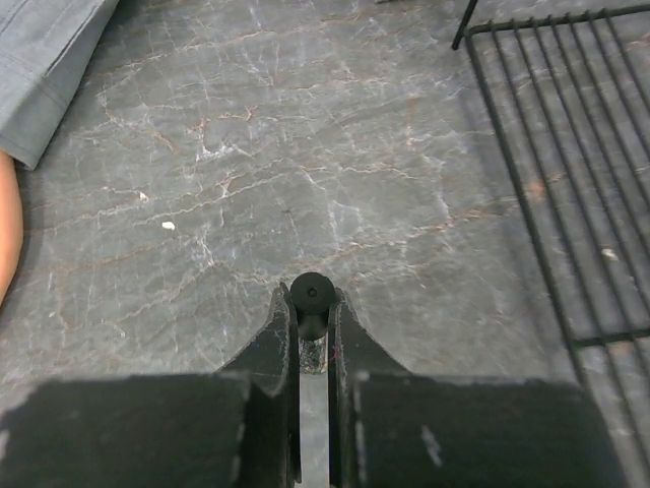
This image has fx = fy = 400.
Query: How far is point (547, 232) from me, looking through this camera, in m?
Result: 0.238 meters.
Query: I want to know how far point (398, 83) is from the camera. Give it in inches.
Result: 10.8 inches.
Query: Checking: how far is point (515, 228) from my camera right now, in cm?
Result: 24.0 centimeters.
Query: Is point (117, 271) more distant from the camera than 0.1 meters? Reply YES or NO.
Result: YES.
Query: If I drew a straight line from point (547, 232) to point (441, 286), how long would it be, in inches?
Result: 3.0 inches.
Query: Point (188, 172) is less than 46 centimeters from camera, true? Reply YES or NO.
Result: YES.
